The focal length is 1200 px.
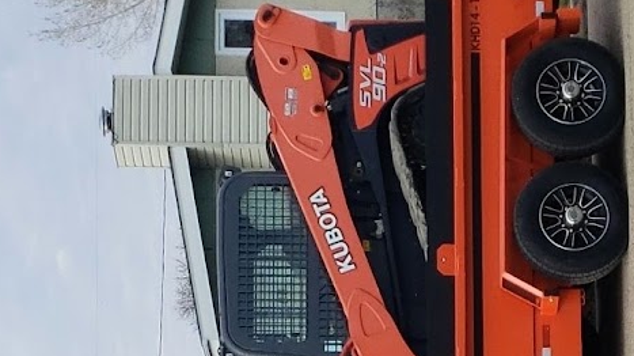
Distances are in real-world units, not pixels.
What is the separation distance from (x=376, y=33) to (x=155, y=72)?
4874 mm

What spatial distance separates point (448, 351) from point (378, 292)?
109 centimetres

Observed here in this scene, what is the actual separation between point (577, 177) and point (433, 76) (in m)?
1.04

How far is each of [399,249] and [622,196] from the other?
1.65 meters

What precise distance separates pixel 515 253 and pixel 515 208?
0.28m

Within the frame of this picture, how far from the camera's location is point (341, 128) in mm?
8090

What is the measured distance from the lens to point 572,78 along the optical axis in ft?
23.2

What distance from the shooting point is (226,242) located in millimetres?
9763

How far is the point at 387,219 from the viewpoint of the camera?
26.2 ft

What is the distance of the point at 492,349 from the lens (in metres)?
6.94

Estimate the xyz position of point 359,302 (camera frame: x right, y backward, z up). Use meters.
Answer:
(0.28, -7.89, -0.82)

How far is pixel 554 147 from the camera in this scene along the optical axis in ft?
23.0

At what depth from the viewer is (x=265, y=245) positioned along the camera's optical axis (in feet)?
32.2

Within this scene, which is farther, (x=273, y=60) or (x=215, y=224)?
(x=215, y=224)

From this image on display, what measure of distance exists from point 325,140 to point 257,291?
2.31m

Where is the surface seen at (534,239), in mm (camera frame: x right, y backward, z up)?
(1263, -6891, -357)

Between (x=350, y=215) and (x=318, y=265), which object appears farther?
(x=318, y=265)

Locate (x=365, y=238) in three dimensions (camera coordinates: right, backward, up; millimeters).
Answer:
(327, -8018, -404)

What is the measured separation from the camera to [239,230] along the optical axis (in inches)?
384

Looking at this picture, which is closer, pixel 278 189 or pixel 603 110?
pixel 603 110

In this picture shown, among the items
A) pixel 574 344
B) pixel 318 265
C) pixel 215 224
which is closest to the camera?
pixel 574 344

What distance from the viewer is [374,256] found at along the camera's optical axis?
8020mm

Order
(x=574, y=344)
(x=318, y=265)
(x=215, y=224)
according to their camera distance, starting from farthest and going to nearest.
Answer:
(x=215, y=224) > (x=318, y=265) > (x=574, y=344)
